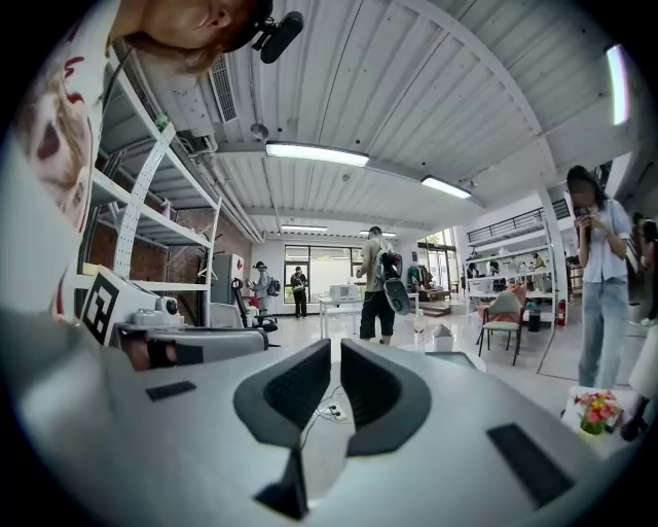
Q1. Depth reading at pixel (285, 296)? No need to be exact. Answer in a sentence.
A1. Pixel (285, 296) is at a depth of 5.0 meters.

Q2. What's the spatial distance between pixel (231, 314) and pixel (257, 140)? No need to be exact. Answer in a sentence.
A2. The vector from pixel (231, 314) to pixel (257, 140) has a length of 2.2 meters.

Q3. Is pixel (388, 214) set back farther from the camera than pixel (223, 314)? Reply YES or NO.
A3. YES

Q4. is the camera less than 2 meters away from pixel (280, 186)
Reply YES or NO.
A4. NO

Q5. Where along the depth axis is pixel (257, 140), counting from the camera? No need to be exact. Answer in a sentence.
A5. The range from the camera to pixel (257, 140) is 1.6 meters.

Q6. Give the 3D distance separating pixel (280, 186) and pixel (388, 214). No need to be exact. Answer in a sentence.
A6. The straight-line distance between pixel (280, 186) and pixel (388, 214) is 2.8 meters.

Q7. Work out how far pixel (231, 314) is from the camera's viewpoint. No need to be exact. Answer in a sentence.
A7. Relative to the camera, pixel (231, 314) sits at a depth of 1.3 meters.

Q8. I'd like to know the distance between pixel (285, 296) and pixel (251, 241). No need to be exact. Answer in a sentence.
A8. distance from pixel (285, 296) to pixel (251, 241) is roughly 2.2 meters

